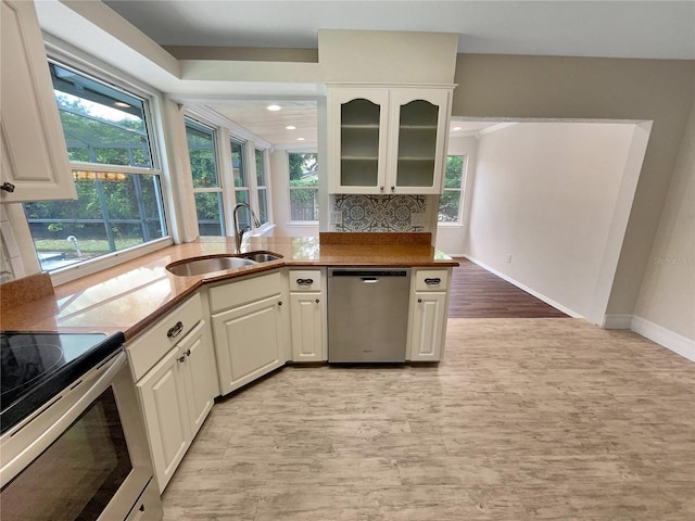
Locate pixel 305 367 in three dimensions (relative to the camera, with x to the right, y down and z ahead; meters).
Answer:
(-0.33, 0.85, 2.25)

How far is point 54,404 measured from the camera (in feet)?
2.40

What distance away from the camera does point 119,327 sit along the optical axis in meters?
1.04

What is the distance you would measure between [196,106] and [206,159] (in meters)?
0.69

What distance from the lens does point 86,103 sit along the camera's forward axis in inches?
64.6

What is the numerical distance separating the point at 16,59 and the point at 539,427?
9.70 ft

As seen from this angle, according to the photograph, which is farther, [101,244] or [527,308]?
[527,308]

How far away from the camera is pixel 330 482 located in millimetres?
1386

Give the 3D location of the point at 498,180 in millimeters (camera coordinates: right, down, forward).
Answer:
(2533, -1335, 4719)

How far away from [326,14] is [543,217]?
3.51 m

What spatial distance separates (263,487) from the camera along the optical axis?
136cm

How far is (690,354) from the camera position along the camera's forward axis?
2.37m

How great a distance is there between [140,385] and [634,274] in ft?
12.9

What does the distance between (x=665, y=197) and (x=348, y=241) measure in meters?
2.88

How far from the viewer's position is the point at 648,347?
2.53m

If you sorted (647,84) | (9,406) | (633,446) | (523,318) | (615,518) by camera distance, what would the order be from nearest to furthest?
(9,406)
(615,518)
(633,446)
(647,84)
(523,318)

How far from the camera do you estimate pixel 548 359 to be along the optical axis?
2367 mm

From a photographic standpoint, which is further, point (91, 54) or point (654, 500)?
point (91, 54)

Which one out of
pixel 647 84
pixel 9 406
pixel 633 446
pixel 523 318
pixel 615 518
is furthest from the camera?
pixel 523 318

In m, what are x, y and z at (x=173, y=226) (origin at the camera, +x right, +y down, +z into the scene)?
(-1.49, -0.29, 2.41)

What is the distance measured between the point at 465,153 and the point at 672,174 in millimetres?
3363

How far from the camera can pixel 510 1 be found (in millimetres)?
1582

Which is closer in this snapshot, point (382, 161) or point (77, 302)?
point (77, 302)
